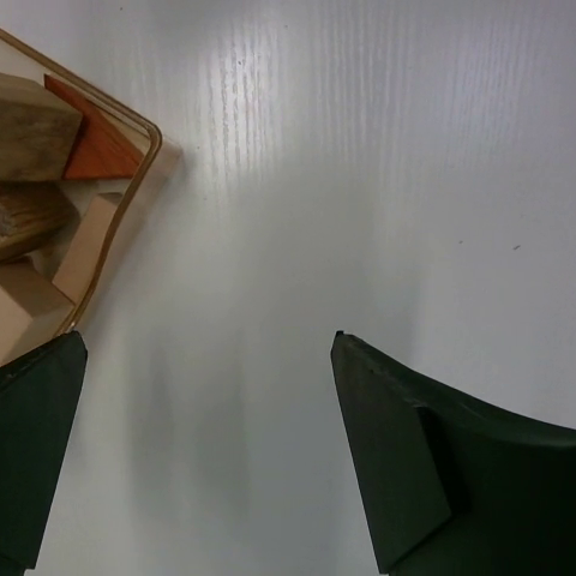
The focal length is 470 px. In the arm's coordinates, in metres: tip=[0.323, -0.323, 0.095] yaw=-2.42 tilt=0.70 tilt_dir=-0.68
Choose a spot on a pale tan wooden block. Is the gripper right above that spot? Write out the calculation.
Pale tan wooden block: pixel (11, 311)
Where the gripper would land: (236, 294)
Gap right in the picture ≈ -0.082 m
Gap up in the picture ≈ 0.004 m
Picture right, in the arm's axes = (cos(yaw), sin(yaw)) = (cos(-2.42), sin(-2.42)) = (-0.751, -0.661)
Picture up, in the arm's axes = (-sin(yaw), cos(yaw)) = (0.661, -0.751)
Move = gap right × picture right + gap up × picture up = -0.082 × (-0.751, -0.661) + 0.004 × (0.661, -0.751) = (0.064, 0.051) m
Goal = tip + move = (0.323, -0.323) + (0.064, 0.051) = (0.387, -0.272) m
Distance to move = √(0.064² + 0.051²) = 0.082 m
Lined up (within 0.02 m)? 0.082 ≥ 0.02, so no
